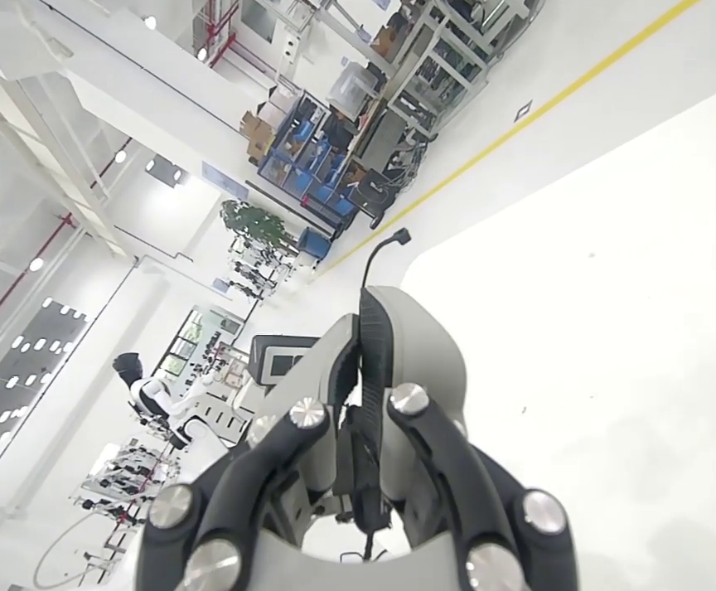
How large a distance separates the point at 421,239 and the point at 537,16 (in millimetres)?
2080

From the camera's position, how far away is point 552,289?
1.558ft

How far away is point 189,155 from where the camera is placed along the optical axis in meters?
4.67

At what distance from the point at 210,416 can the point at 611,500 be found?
316.8 cm

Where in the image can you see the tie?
[402, 235]

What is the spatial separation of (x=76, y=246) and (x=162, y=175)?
6.605 feet

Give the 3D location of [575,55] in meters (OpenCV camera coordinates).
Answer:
(1.289, -1.415, 2.255)

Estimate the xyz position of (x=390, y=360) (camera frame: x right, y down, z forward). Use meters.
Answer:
(0.009, 0.018, 0.099)

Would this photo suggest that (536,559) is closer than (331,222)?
Yes

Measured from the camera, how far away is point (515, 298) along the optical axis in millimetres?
527

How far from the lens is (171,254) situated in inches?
267.46

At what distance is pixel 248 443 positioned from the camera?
3.23 inches

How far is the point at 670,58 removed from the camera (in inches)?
61.51

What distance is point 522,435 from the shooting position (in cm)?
39.4

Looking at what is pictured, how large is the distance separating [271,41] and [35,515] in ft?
28.39

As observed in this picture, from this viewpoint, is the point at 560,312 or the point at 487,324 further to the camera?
the point at 487,324

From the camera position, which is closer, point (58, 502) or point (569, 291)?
point (569, 291)

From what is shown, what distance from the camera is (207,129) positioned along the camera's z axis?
4599 mm
